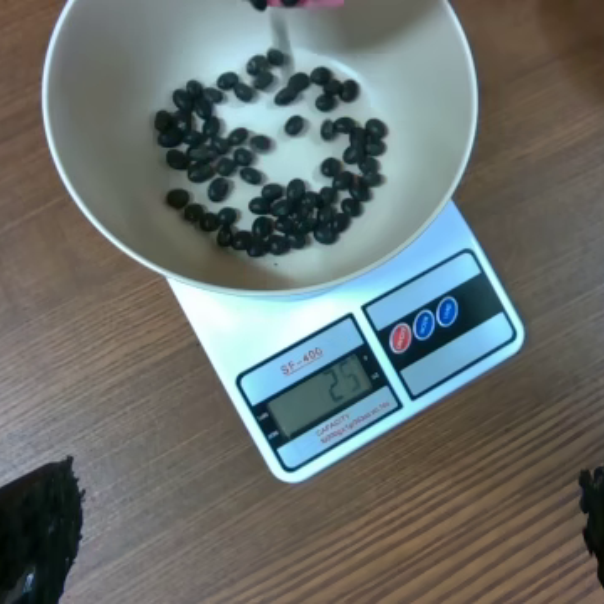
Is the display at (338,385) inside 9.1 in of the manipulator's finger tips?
Yes.

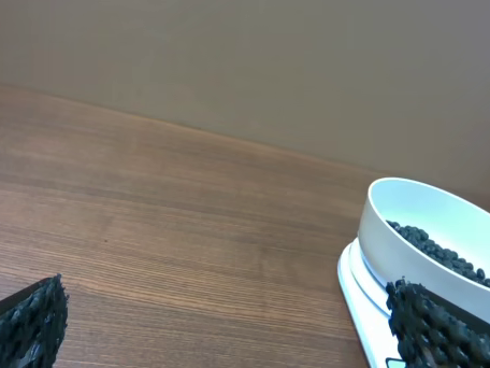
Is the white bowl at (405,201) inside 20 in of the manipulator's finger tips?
Yes.

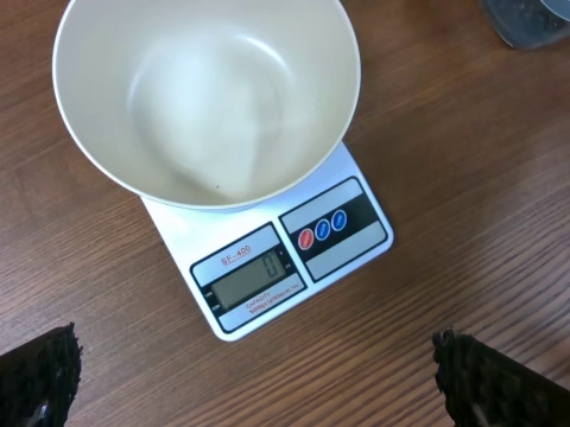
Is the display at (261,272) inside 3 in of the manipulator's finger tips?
No.

